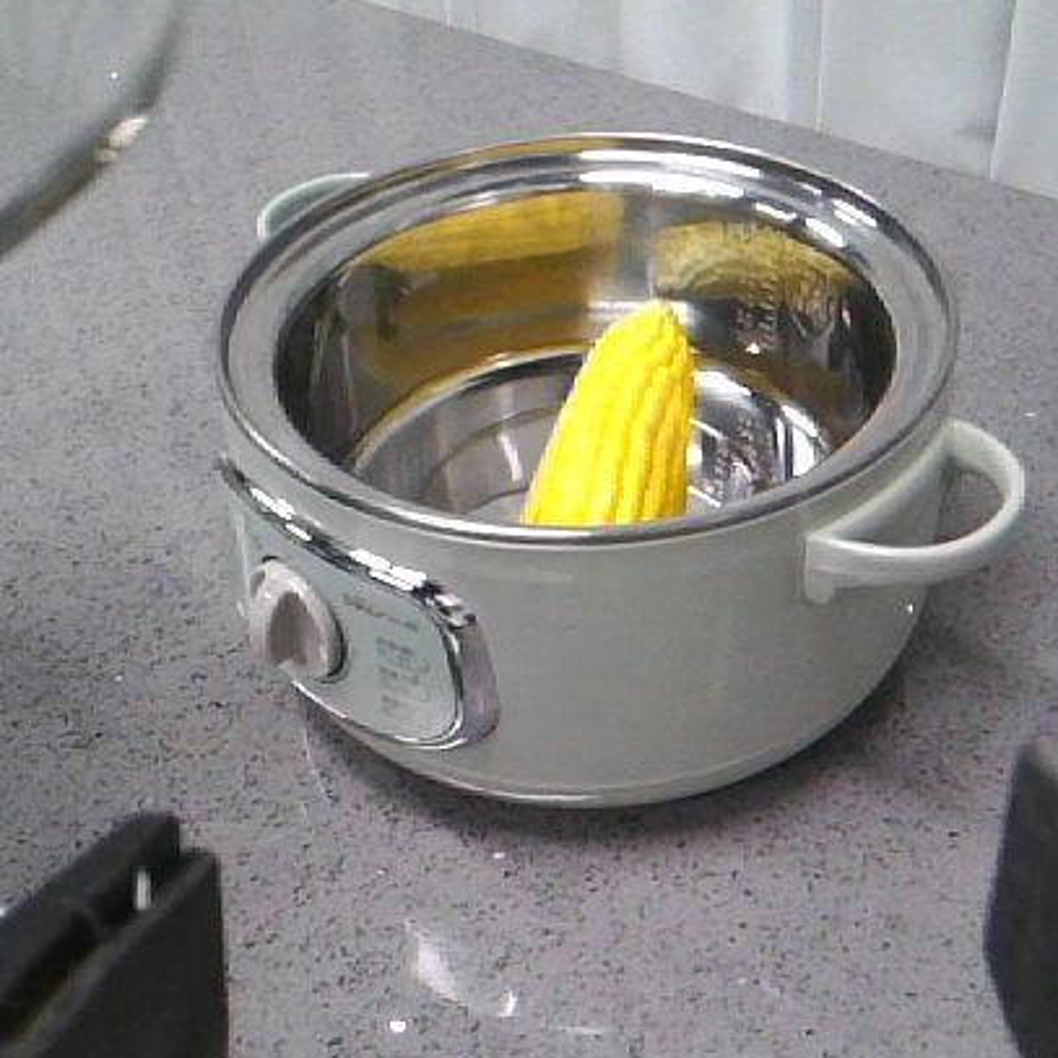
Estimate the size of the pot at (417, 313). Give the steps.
Physical span ≈ 21.5 cm
Edge pixels: (238, 523), (950, 417)
Apparent span = √((950 − 238)² + (523 − 417)²) = 720 px
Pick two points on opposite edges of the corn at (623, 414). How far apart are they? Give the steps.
Physical span ≈ 4.6 cm
Edge pixels: (561, 409), (691, 421)
Apparent span = √((691 − 561)² + (421 − 409)²) = 131 px
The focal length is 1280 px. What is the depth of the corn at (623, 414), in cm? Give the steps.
Distance from the camera = focal length × physical span / apparent span = 1280 × 4.6 / 131 = 44.9 cm
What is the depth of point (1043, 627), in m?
0.49
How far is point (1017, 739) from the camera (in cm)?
44.9
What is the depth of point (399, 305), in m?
0.49
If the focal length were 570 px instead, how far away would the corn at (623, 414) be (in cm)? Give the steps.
Distance from the camera = focal length × physical span / apparent span = 570 × 4.6 / 131 = 20.0 cm
